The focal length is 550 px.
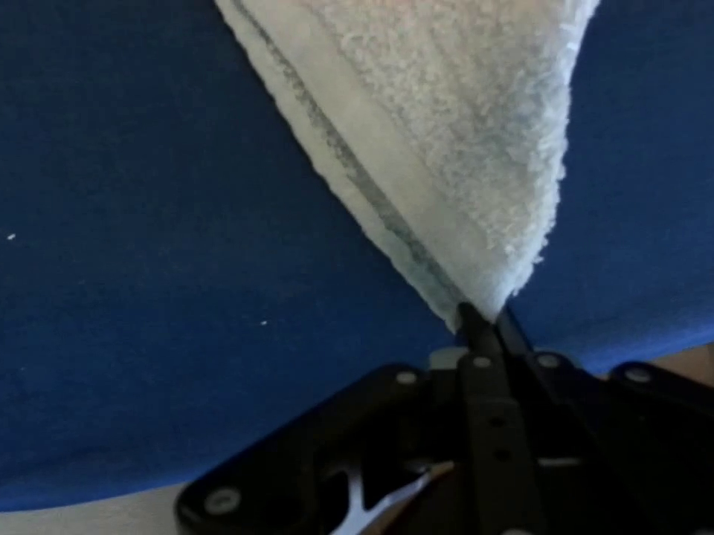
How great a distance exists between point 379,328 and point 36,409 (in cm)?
13.6

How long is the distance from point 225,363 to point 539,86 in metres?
0.138

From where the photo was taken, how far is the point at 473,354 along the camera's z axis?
5.09 inches

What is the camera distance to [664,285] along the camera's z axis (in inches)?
6.83

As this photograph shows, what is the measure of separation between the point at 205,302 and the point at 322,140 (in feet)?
0.232

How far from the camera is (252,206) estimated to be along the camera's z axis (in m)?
0.175

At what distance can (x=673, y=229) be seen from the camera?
0.543 feet

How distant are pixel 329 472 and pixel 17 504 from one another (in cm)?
20.4

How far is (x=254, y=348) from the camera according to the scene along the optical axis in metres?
0.196

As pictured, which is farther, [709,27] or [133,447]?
[133,447]

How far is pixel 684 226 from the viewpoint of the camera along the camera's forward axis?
16.5 centimetres

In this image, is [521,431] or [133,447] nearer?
[521,431]

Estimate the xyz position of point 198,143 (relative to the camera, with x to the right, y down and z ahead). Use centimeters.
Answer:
(-4.8, -3.8, 16.8)

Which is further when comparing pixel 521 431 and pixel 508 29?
pixel 508 29

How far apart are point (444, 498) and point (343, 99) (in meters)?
0.111

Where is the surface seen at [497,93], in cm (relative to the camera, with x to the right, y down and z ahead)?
(3.8, -4.8, 14.8)

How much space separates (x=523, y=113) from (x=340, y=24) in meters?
0.056

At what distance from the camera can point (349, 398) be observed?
4.44 inches

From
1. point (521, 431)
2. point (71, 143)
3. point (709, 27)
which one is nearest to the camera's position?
point (521, 431)

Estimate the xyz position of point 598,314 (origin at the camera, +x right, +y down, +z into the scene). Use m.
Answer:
(0.081, 0.016, 0.180)

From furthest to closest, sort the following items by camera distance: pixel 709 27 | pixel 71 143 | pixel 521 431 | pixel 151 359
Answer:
pixel 151 359 > pixel 71 143 > pixel 709 27 > pixel 521 431

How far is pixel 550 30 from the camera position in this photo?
139 millimetres

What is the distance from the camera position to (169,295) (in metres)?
0.190
